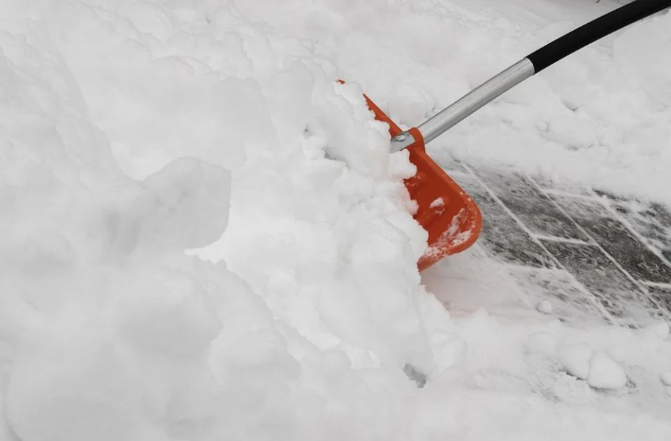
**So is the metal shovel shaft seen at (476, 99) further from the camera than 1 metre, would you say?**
Yes

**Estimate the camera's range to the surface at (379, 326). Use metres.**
1.785 metres

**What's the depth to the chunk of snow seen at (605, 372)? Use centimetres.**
201.8 centimetres

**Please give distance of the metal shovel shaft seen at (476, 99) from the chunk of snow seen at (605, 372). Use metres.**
0.692 metres

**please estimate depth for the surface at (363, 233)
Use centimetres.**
186.9 centimetres

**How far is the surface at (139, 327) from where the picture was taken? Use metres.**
1.464 metres

